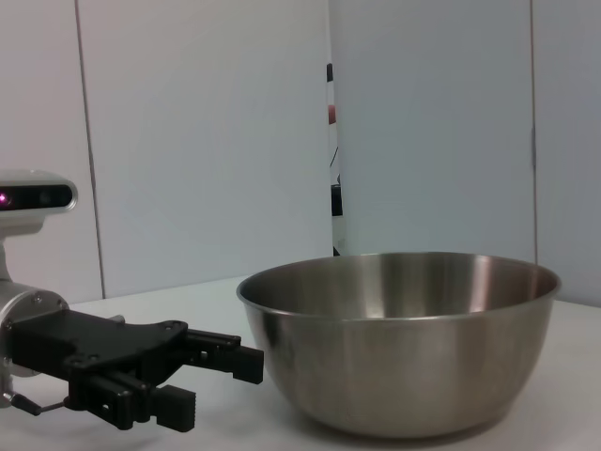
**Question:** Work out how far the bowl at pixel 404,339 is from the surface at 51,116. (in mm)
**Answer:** about 644 mm

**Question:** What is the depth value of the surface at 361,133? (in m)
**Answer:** about 0.949 m

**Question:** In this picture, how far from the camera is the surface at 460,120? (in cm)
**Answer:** about 77.0 cm

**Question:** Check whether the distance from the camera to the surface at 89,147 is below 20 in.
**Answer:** no

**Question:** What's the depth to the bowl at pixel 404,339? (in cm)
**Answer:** about 31.6 cm

